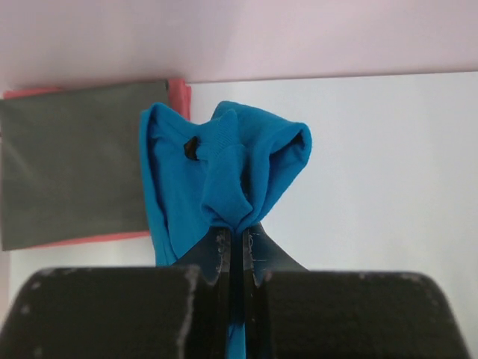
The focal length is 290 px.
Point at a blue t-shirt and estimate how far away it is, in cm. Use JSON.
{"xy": [224, 172], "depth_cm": 11.6}
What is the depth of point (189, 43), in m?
0.331
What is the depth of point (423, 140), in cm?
42.8
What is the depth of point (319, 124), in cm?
42.8
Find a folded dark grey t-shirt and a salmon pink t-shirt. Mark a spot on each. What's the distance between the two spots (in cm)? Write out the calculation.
Folded dark grey t-shirt: pixel (75, 161), depth ~ 36.8 cm
Salmon pink t-shirt: pixel (179, 93), depth ~ 39.7 cm
Gap in the image plane ~ 15.8 cm
Depth gap = 39.7 - 36.8 = 2.9 cm
Total distance = sqrt(gap in the image plane**2 + depth gap**2) = sqrt(15.8**2 + 2.9**2) = 16.1 cm
